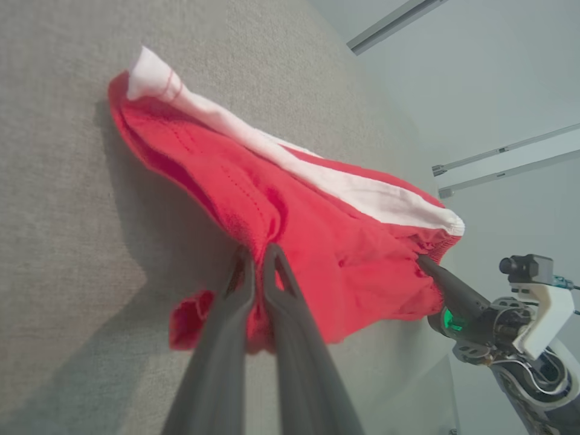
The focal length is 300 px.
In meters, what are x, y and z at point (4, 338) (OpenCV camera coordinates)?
(-0.093, 0.040, 0.084)

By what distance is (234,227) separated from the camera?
0.366 feet

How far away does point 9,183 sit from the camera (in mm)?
92

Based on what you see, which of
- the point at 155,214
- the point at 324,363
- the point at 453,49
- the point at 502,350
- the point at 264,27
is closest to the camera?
the point at 324,363

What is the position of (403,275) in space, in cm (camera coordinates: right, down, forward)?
(10.6, 5.4, 28.3)

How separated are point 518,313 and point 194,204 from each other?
0.315m

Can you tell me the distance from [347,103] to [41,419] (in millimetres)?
356

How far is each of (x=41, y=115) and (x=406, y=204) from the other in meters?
0.250

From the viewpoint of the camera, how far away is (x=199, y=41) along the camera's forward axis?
18.0 cm

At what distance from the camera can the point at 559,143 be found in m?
1.238

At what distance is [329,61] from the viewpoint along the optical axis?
1.113ft

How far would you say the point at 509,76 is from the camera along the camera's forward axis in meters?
0.989

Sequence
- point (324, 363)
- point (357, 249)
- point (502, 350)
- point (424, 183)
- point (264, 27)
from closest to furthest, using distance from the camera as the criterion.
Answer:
point (324, 363) → point (357, 249) → point (264, 27) → point (502, 350) → point (424, 183)

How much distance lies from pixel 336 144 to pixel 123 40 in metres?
0.199

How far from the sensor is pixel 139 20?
0.488 ft

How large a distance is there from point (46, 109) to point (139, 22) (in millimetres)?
75

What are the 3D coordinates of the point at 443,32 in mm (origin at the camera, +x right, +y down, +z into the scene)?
(403, -488, 815)

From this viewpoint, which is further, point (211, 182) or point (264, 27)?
point (264, 27)

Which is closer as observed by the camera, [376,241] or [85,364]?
[85,364]

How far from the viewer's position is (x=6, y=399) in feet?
0.270

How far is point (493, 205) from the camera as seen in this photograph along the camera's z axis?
4.319 feet

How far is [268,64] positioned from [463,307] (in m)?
0.295

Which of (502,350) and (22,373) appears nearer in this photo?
(22,373)
